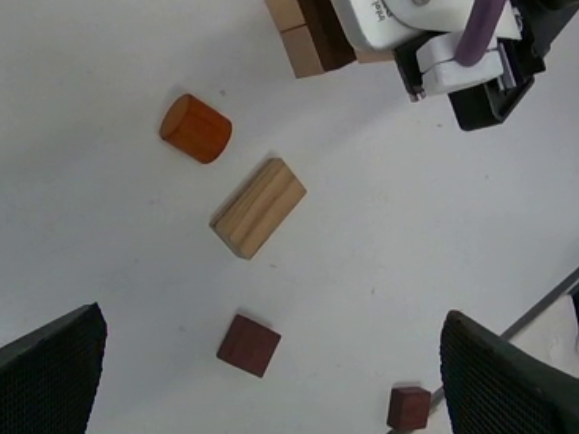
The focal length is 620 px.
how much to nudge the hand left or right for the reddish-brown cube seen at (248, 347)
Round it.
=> Best guess: 2 centimetres to the left.
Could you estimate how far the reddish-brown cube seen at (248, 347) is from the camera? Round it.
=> Roughly 38 centimetres.
